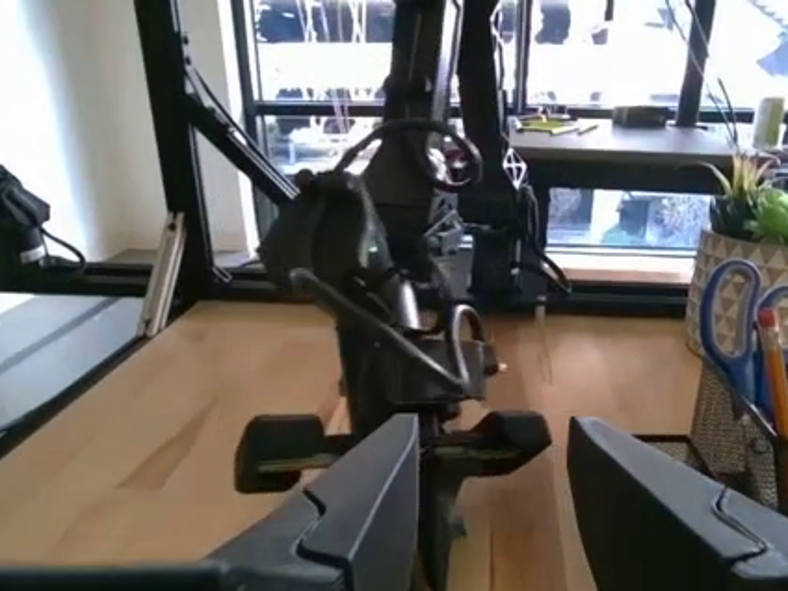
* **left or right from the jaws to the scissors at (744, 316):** right
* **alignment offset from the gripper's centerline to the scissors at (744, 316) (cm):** right: 17.2 and down: 6.3
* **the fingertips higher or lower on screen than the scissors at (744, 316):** lower
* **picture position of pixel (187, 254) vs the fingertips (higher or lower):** higher
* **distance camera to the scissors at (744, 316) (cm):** 36.8
